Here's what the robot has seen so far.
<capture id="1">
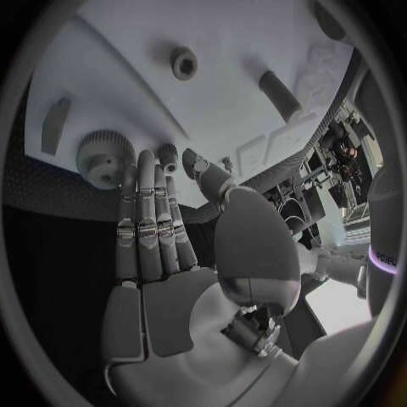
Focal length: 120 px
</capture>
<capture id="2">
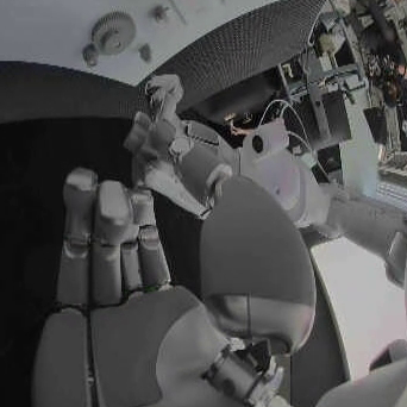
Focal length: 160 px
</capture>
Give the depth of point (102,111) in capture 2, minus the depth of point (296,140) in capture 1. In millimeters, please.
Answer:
142 millimetres
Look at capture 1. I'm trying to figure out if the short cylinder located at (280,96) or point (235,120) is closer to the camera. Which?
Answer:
the short cylinder located at (280,96)
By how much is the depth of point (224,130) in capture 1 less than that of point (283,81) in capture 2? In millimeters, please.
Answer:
861 millimetres
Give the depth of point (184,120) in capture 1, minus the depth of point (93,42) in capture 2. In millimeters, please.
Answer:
-43 millimetres
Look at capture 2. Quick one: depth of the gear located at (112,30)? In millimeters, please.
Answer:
130 millimetres
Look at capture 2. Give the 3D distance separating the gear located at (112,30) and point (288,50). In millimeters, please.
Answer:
549 millimetres
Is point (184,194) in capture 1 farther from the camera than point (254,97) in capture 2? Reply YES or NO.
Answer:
NO
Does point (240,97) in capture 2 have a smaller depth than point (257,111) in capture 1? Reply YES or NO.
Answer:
NO
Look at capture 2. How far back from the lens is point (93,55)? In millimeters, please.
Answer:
143 millimetres
